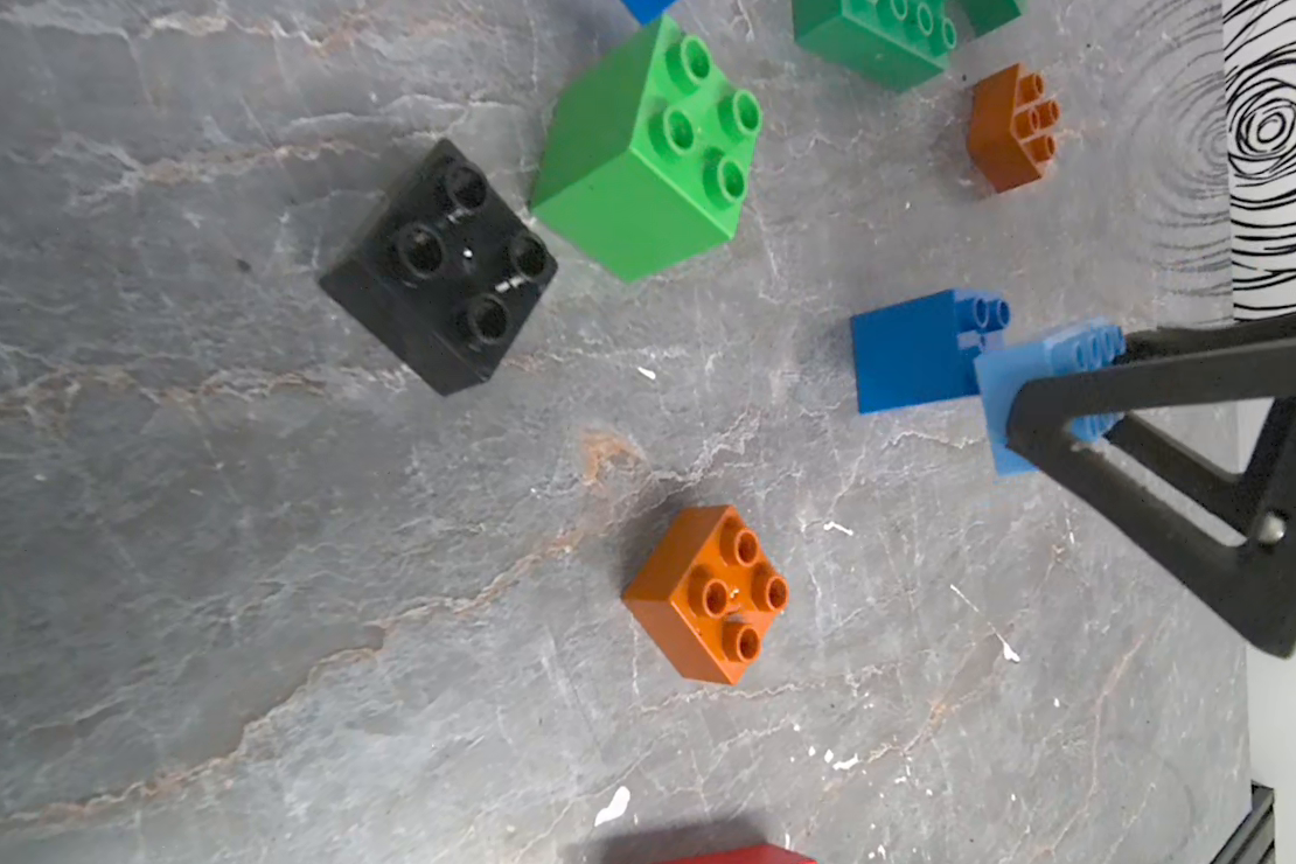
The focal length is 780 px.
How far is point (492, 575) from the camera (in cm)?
17.5
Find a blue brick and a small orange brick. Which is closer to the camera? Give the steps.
Blue brick: pixel (918, 345), depth ≈ 25.2 cm
Small orange brick: pixel (708, 593), depth ≈ 19.4 cm
Comparison: 19.4 < 25.2
Answer: small orange brick
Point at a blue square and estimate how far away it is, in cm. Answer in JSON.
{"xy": [1051, 355], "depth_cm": 21.4}
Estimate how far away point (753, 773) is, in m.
0.232
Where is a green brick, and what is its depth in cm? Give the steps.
Pixel: (654, 136)
Endpoints: (584, 251), (718, 72)
Size in pixels = √((718 − 584)² + (251 − 72)²) = 224 px
True size ≈ 4.7 cm
Depth = focal length × true size / size in pixels = 780 × 4.7 / 224 = 16.4 cm
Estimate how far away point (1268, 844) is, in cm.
65.0
